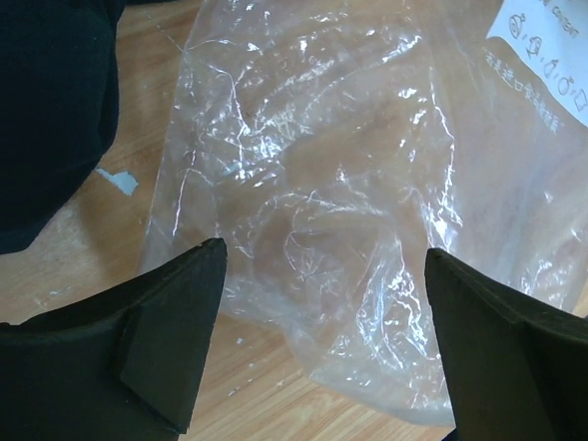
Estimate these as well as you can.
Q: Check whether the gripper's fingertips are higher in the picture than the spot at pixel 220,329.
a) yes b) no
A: a) yes
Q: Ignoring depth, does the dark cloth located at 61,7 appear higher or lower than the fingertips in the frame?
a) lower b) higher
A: b) higher
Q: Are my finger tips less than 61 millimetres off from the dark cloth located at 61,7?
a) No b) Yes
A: a) No
